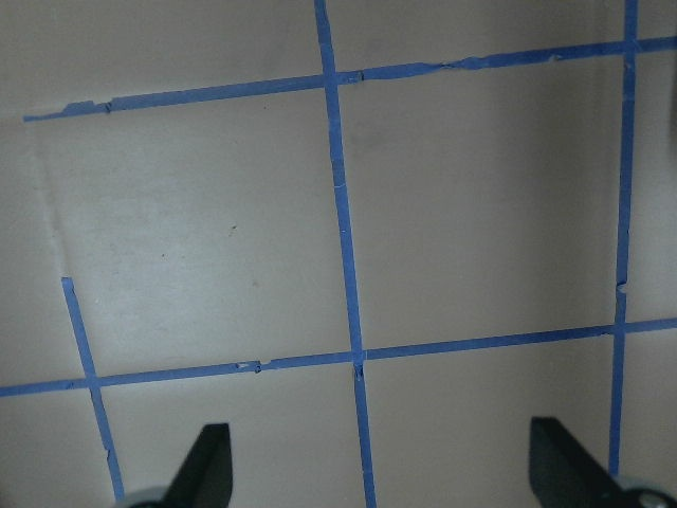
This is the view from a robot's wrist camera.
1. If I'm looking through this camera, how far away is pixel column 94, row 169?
Roughly 405 millimeters.
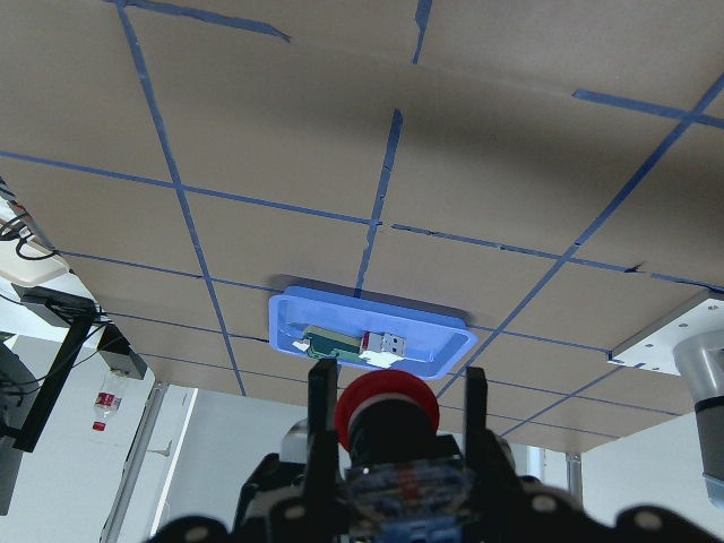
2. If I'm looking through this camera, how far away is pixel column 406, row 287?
Roughly 772 millimeters.
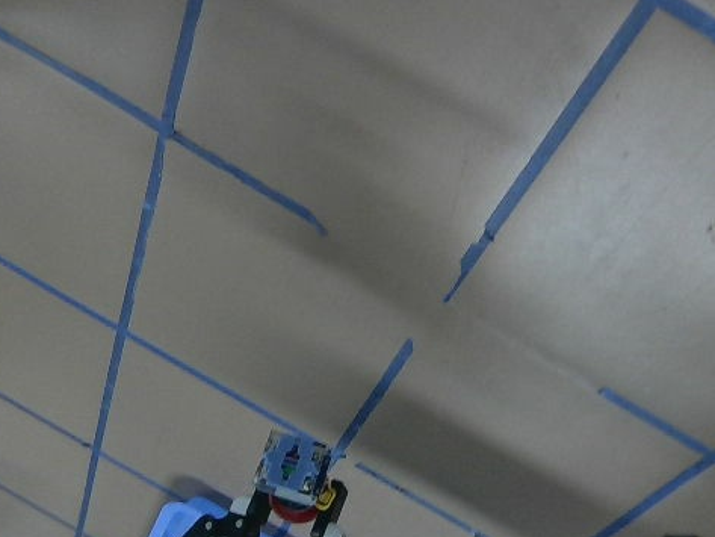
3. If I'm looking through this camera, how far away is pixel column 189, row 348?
Roughly 665 millimeters.
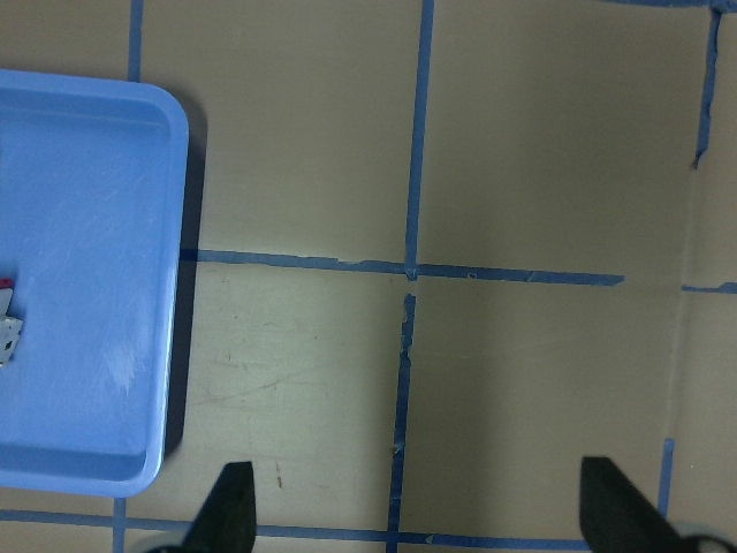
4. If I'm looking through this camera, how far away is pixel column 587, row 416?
Roughly 471 millimeters.
